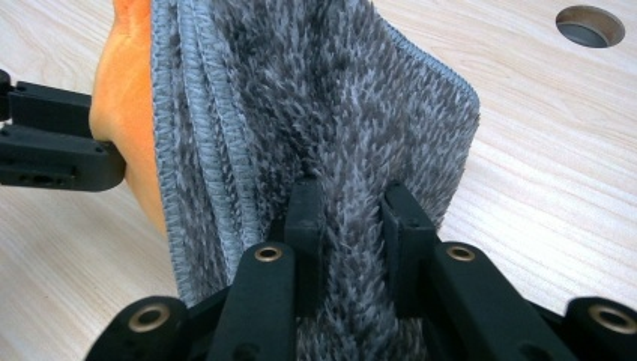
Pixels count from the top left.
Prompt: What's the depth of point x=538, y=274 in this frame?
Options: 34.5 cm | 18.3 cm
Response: 18.3 cm

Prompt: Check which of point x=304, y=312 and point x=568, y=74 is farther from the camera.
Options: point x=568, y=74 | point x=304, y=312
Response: point x=568, y=74

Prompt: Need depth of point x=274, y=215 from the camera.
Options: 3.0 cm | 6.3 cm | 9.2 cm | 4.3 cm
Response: 9.2 cm

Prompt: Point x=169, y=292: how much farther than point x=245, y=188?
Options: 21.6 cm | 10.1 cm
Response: 10.1 cm

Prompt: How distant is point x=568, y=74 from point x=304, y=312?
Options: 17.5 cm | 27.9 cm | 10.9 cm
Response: 27.9 cm

